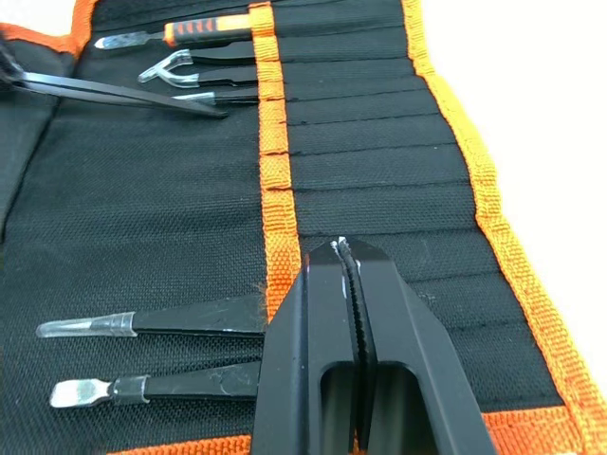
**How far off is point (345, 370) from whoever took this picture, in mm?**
57 mm

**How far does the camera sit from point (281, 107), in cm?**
15.0 cm

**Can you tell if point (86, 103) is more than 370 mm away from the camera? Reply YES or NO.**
NO

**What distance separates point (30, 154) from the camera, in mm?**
139 mm

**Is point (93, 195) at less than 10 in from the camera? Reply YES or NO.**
YES

